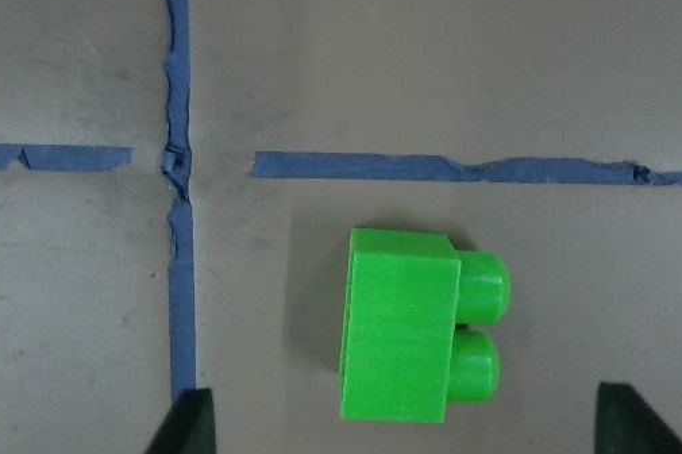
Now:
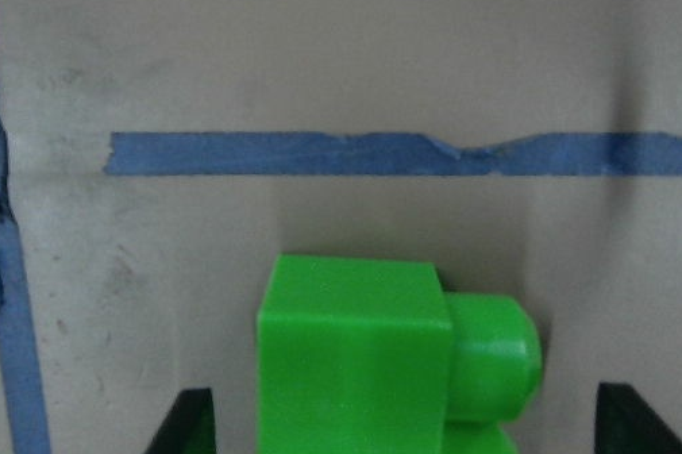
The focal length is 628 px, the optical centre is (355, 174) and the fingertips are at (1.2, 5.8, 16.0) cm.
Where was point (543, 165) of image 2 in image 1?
[512, 176]
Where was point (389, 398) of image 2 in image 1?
[424, 304]
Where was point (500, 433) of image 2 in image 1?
[486, 338]
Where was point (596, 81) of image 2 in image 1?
[542, 128]
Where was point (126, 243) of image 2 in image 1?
[258, 220]
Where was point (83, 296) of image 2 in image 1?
[228, 253]
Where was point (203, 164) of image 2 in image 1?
[310, 171]
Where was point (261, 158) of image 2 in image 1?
[344, 169]
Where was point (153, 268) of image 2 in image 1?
[274, 235]
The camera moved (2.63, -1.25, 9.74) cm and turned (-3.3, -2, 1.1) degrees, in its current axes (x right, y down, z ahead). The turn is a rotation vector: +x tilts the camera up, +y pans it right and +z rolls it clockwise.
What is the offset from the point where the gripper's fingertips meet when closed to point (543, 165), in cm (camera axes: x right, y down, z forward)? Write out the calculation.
Match in image 1: (512, 176)
Lens distortion: small
With the camera's turn undone = (512, 176) rotated by (3.3, 2, -1.1) degrees = (535, 136)
Shift in y = 136 - 165 = -29 px
Pixels from centre = 136 - 174 = -38 px
Depth = (focal length * move down - pixels from centre * move ahead) / shift = (628 * (-1.25) - (-38) * 9.74) / (-29) = (-785 - (-370.12)) / (-29) = -414.88 / (-29) = 14.3 cm
Right of the camera = (x - centre x) * depth / focal length = (543 - 355) * 14.3 / 628 = 4.3 cm
Down from the camera = (y - centre y) * depth / focal length = (165 - 174) * 14.3 / 628 = -0.2 cm
From the fingertips = (right, down, depth) - fingertips = (4.3, -0.2, 14.3) - (1.2, 5.8, 16.0) = (3.1, -6.0, -1.7) cm
Between the fingers? no
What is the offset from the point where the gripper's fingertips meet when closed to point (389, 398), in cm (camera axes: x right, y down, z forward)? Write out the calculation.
Match in image 1: (424, 304)
Lens distortion: small
With the camera's turn undone = (424, 304) rotated by (3.3, 2, -1.1) degrees = (448, 266)
Shift in y = 266 - 398 = -132 px
Pixels from centre = 266 - 174 = 92 px
Depth = (focal length * move down - pixels from centre * move ahead) / shift = (628 * (-1.25) - 92 * 9.74) / (-132) = (-785 - 896.08) / (-132) = -1681.08 / (-132) = 12.7 cm
Right of the camera = (x - centre x) * depth / focal length = (389 - 355) * 12.7 / 628 = 0.7 cm
Down from the camera = (y - centre y) * depth / focal length = (398 - 174) * 12.7 / 628 = 4.5 cm
From the fingertips = (right, down, depth) - fingertips = (0.7, 4.5, 12.7) - (1.2, 5.8, 16.0) = (-0.5, -1.3, -3.3) cm
Between the fingers? maybe
